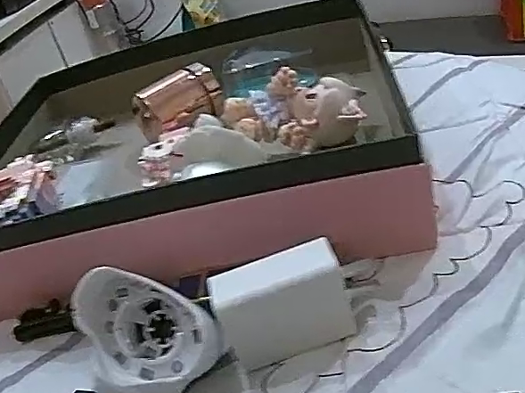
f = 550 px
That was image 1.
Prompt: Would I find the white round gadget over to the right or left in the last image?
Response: Left.

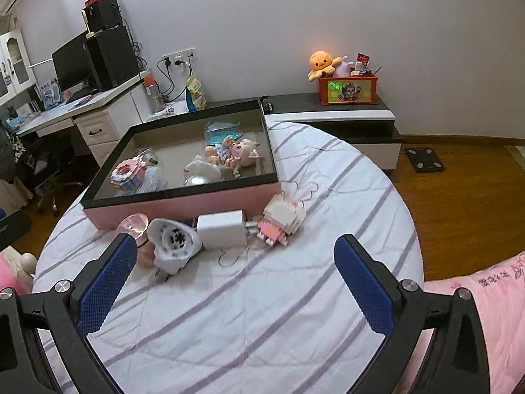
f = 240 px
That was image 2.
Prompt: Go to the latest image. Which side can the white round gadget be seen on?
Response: Left.

